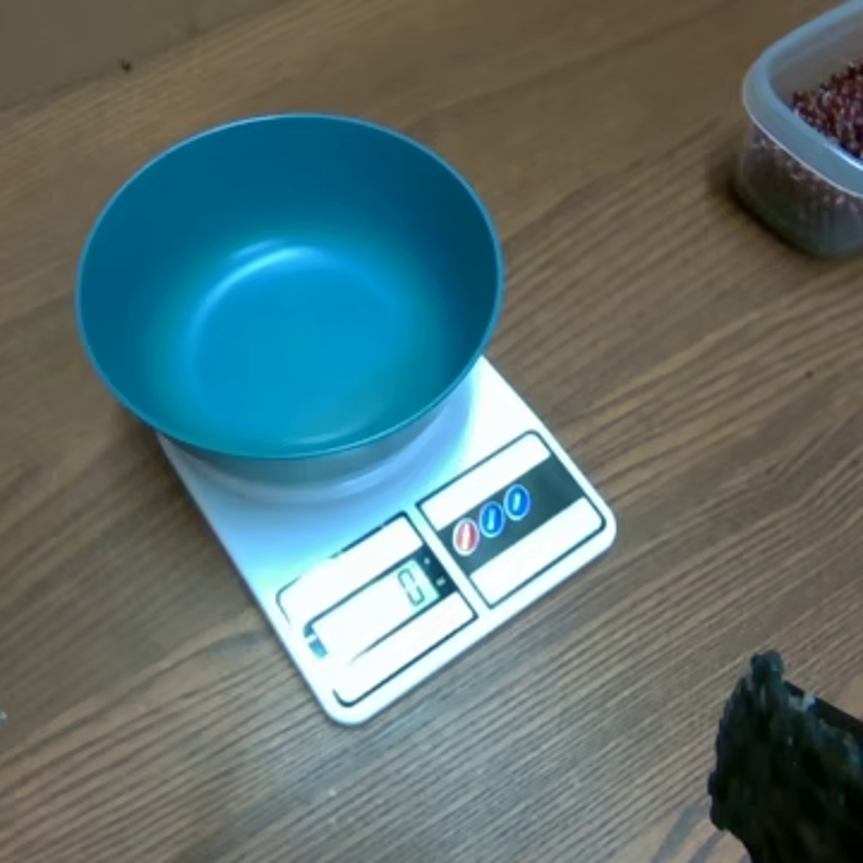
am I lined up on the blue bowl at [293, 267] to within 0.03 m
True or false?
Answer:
false
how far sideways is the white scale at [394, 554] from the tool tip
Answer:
right 0.014 m
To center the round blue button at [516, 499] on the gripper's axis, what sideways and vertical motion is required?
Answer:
right 0.069 m, then down 0.109 m
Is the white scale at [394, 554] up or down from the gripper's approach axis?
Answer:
down
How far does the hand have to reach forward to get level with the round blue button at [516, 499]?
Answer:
about 0.230 m
